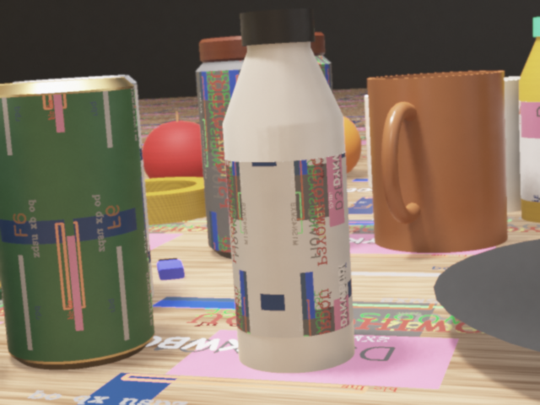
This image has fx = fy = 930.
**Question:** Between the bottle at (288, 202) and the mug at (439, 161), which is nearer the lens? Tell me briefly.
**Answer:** The bottle, by the look of it.

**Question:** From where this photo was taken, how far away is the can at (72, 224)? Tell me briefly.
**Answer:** Around 0.384 metres.

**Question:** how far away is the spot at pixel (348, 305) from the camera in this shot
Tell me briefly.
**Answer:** The camera is 0.385 metres from the spot at pixel (348, 305).

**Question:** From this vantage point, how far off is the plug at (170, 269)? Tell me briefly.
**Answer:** About 0.550 metres from the camera.

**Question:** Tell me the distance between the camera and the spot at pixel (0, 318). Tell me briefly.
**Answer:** Roughly 0.487 metres.

